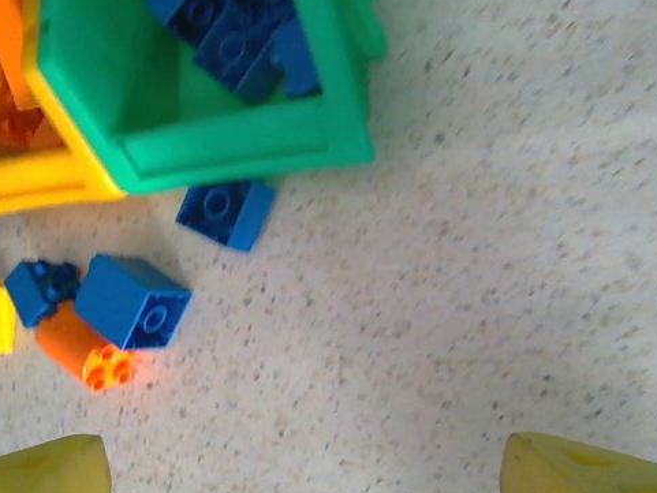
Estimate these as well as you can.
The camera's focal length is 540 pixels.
Operator: To remove the separate blue brick at (x=127, y=301) from the shot by discarding one half, right or left, which half goes?
Robot: left
Operator: If the photo were rotated a quarter turn counterclockwise, would the green container at (x=144, y=119) end up nearer the top or bottom?
Robot: bottom
Operator: Would the centre of the photo get closer to the separate blue brick at (x=127, y=301) if the separate blue brick at (x=127, y=301) were nudged slightly rightward?
Robot: yes
